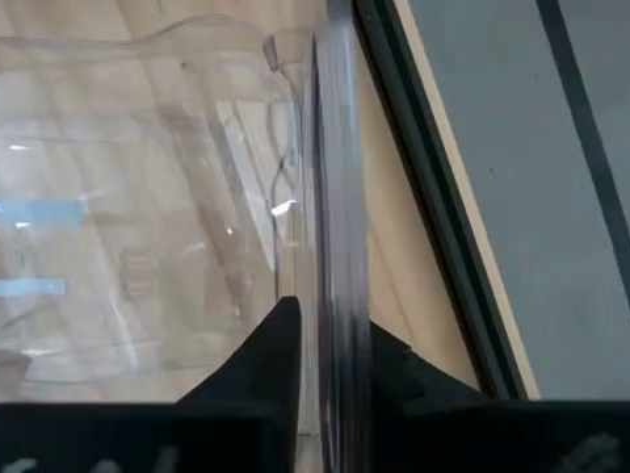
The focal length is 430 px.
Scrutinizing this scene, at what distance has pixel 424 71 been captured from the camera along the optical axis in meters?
0.301

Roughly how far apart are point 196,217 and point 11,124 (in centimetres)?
11.6

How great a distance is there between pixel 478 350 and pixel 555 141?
1.034 m

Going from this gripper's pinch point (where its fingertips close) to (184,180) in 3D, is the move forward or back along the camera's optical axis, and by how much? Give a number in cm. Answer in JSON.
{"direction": "forward", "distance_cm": 14.4}

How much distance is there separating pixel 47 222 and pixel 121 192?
4.5 centimetres

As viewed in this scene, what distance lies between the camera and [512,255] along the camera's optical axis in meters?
1.138

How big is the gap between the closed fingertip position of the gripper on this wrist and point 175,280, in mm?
167

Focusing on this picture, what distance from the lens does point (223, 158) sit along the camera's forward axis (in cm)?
26.2

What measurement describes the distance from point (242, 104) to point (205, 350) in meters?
0.155

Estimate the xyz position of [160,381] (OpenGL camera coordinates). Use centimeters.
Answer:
(-9.4, -8.9, -25.1)

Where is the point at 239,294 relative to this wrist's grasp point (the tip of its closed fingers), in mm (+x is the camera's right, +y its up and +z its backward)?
(-48, -18, -156)

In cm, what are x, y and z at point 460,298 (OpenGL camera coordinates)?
(10.1, -4.4, -31.1)

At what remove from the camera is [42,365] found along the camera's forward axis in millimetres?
230

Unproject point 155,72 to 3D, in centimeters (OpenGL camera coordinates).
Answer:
(-9.6, 9.8, -24.8)

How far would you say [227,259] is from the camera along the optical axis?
263 millimetres

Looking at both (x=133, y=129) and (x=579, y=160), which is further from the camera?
(x=579, y=160)

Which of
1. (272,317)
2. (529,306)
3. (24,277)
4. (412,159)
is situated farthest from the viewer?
(529,306)

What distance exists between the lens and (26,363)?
0.748 ft

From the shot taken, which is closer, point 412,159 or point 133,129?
point 133,129

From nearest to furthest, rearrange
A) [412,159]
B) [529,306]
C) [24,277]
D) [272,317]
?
1. [272,317]
2. [24,277]
3. [412,159]
4. [529,306]

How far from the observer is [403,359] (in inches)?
2.92

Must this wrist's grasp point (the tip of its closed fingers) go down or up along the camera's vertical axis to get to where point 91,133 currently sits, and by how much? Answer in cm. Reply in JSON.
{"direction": "up", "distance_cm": 8.0}

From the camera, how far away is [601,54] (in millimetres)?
1216

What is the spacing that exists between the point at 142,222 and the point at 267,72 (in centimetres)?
12.3

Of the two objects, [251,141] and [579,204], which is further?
[579,204]

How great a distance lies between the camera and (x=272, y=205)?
0.272 m

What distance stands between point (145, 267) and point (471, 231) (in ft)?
0.740
